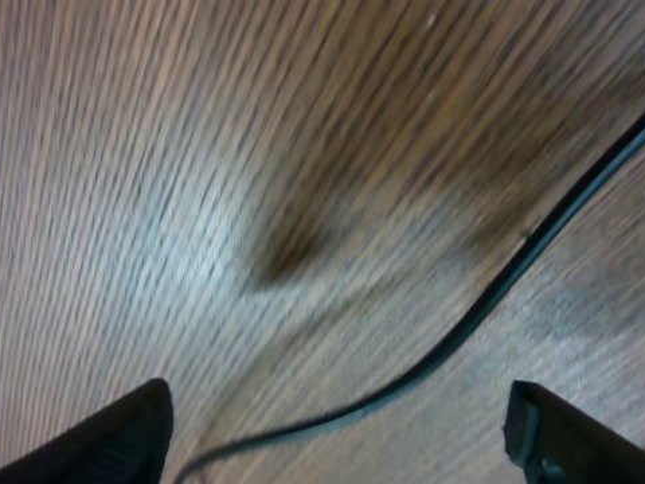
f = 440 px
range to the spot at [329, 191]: 10 centimeters
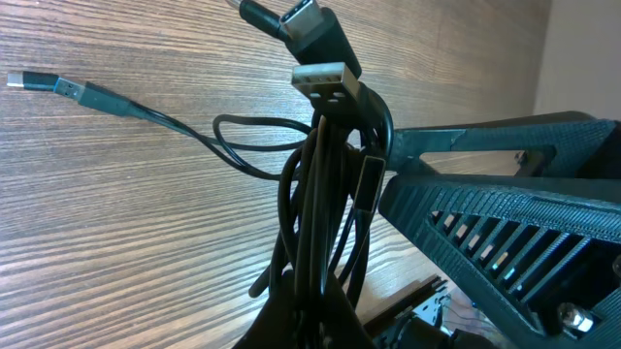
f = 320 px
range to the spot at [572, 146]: 12 centimeters
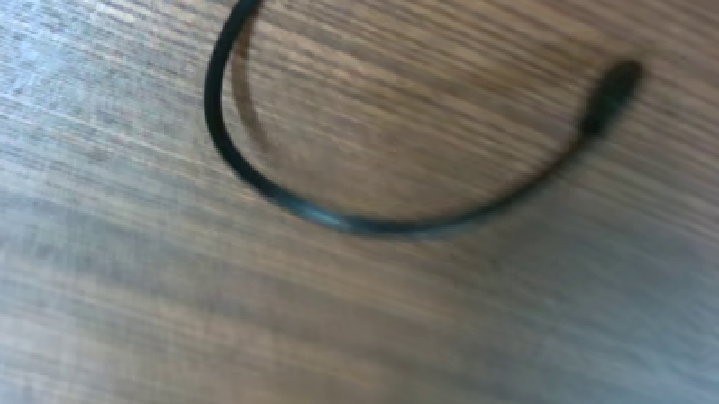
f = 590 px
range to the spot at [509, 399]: 15 centimeters
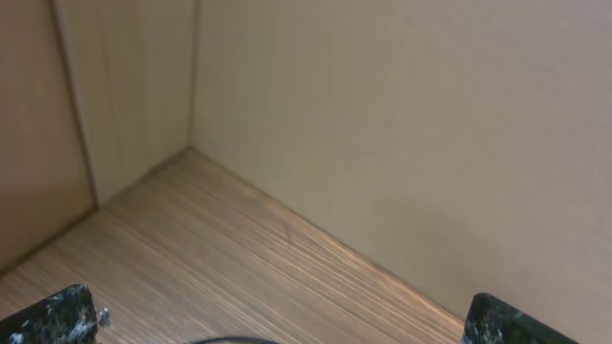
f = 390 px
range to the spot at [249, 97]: 31 centimeters
